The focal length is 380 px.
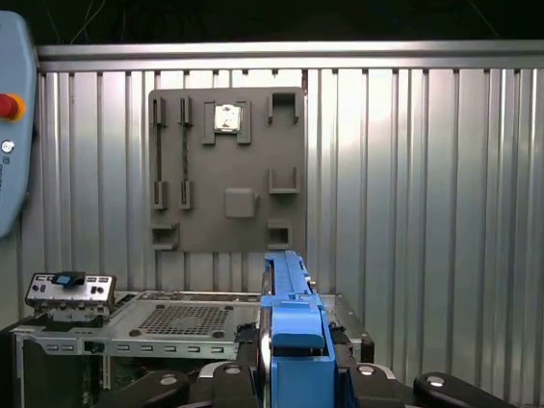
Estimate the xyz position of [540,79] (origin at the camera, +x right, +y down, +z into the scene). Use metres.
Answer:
(0.354, -0.165, 0.507)

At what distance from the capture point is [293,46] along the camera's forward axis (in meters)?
0.508

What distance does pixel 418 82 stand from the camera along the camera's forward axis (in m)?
0.508

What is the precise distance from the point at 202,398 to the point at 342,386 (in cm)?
4.6

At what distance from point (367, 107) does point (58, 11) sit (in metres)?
1.355

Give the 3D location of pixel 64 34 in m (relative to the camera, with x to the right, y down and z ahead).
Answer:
(-0.750, -0.616, 1.349)

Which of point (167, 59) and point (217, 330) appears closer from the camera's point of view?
point (217, 330)

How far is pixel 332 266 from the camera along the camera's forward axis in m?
0.517

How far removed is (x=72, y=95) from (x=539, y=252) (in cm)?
66.8

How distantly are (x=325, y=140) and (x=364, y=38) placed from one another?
98.7cm

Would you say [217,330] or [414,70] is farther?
[414,70]

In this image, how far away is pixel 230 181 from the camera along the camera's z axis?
506mm

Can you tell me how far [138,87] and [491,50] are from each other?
1.547 feet

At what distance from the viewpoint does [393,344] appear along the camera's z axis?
0.520m

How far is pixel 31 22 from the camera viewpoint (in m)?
1.351

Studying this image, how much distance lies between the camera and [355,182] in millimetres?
513

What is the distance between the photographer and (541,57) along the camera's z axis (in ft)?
1.665

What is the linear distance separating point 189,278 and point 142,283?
6.6 centimetres

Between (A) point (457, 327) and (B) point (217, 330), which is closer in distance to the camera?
(B) point (217, 330)

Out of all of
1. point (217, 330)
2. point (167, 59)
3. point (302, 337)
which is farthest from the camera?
point (167, 59)

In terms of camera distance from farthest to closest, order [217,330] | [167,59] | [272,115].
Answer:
[167,59] > [272,115] > [217,330]

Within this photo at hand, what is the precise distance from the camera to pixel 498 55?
19.99 inches

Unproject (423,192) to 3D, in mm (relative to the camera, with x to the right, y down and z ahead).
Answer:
(202, -15, 513)
